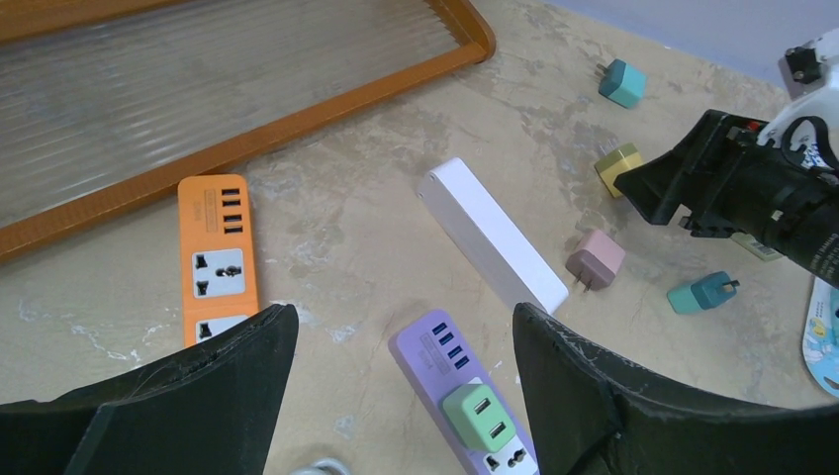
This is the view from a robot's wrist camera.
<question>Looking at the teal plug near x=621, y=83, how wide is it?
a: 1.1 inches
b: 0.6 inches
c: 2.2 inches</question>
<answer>c: 2.2 inches</answer>
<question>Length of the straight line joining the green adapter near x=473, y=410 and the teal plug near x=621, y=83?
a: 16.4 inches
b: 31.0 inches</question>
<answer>a: 16.4 inches</answer>
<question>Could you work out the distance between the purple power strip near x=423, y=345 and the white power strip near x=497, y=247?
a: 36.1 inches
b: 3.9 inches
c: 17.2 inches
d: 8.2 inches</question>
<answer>b: 3.9 inches</answer>
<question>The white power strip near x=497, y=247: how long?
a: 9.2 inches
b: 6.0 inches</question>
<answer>b: 6.0 inches</answer>
